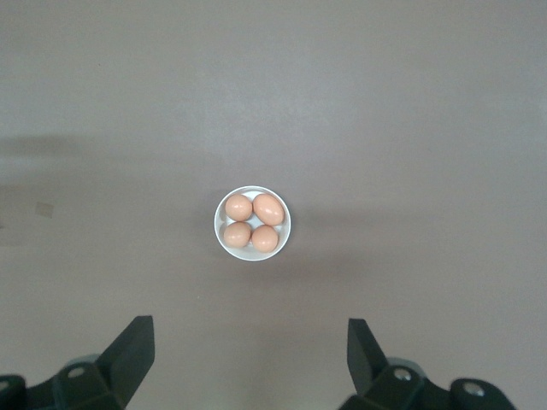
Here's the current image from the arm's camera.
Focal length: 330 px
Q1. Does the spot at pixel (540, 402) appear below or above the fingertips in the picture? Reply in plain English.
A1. In the picture, the spot at pixel (540, 402) is below the fingertips.

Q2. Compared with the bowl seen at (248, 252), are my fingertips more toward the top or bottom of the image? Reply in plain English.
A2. The fingertips are closer to the bottom edge than the bowl seen at (248, 252).

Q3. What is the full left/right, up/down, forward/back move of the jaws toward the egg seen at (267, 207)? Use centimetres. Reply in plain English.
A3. Reaching the egg seen at (267, 207) means the fingers travel 0.1 centimetres right, 1.8 centimetres up and 35.2 centimetres forward.

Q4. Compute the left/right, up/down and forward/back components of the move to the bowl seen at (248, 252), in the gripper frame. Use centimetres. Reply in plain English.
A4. The hand-frame displacement from the fingertips to the bowl seen at (248, 252) is 2.9 centimetres left, 5.6 centimetres down and 36.2 centimetres forward.

